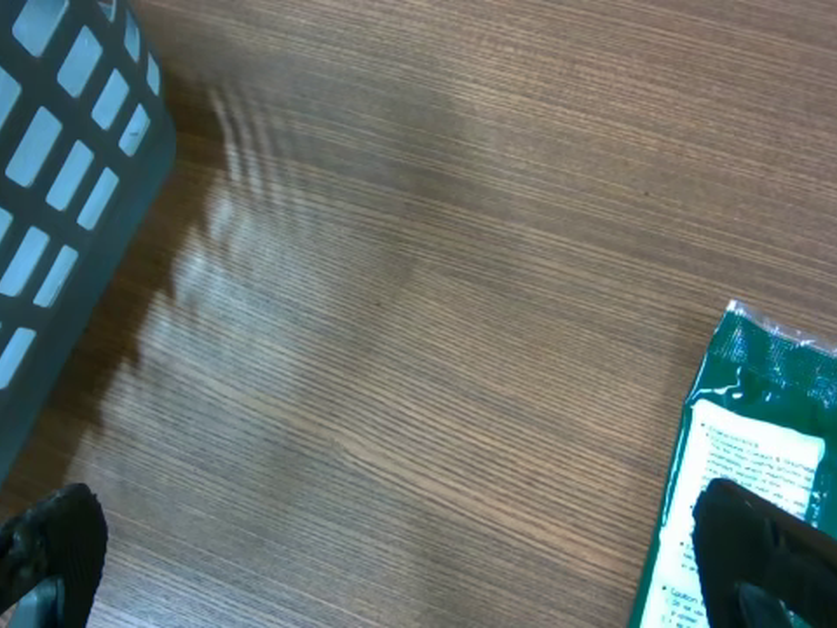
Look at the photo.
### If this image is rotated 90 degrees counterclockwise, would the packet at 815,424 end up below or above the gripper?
above

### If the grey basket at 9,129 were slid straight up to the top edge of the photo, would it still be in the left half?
yes

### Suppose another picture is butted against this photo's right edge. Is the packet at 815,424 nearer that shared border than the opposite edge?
yes

